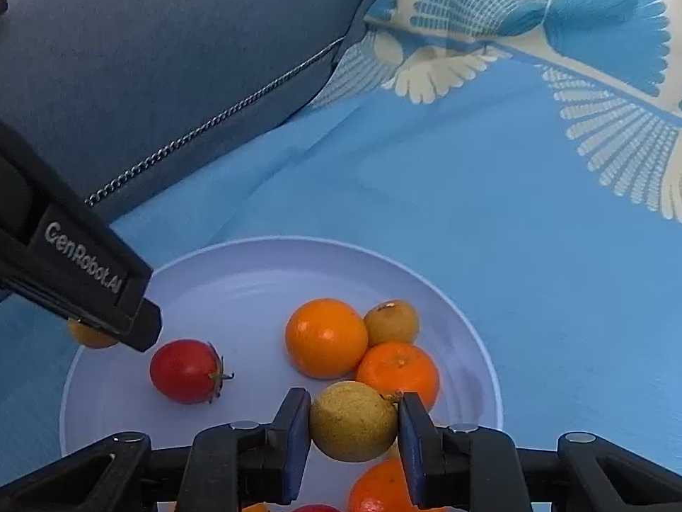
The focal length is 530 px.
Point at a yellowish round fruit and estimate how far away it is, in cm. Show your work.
Pixel: (353, 421)
Endpoints: (353, 381), (353, 462)
Apparent span = 462 - 381 = 81 px
Physical span: about 2.0 cm
Depth = focal length * physical span / apparent span = 530 * 2.0 / 81 = 13.1 cm
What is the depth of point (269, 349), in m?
0.255
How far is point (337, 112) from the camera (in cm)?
39.7
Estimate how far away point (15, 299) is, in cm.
25.5
